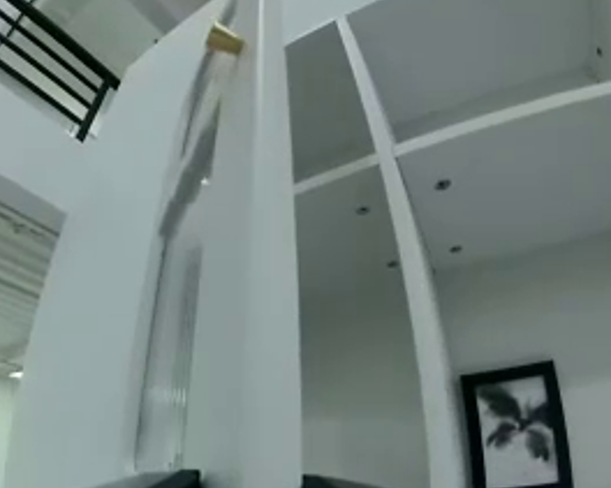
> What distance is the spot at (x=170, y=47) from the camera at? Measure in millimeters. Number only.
1846
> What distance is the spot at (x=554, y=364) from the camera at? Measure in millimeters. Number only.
358
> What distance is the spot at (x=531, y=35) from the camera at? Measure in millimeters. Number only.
497
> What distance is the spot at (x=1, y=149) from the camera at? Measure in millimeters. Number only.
1169
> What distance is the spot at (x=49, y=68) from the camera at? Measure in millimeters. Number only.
1802
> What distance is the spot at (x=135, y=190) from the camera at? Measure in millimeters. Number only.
1124
